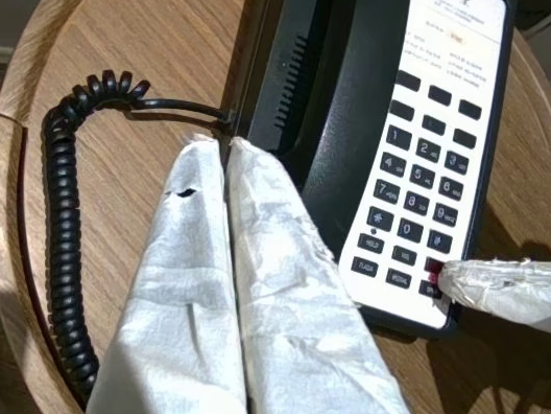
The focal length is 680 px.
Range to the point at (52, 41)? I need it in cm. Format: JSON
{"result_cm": 33.9}
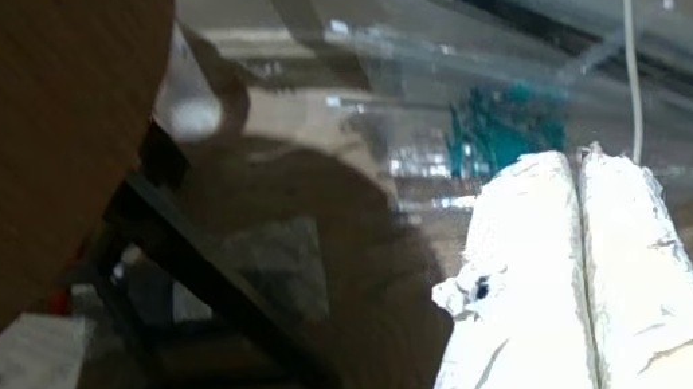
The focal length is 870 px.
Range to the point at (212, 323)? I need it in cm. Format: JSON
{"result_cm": 81.3}
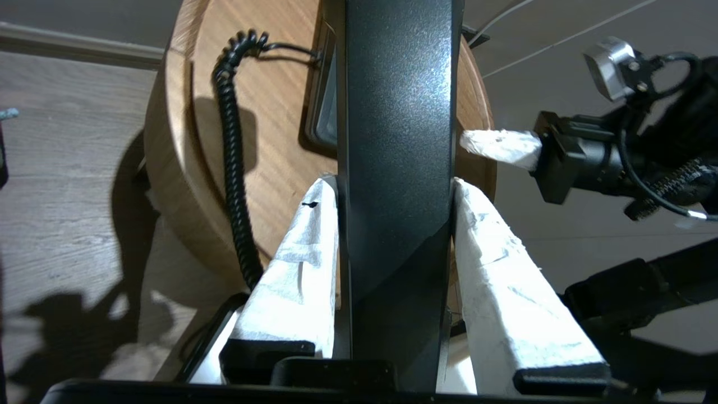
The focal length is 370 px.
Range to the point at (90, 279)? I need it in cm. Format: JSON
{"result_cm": 70.3}
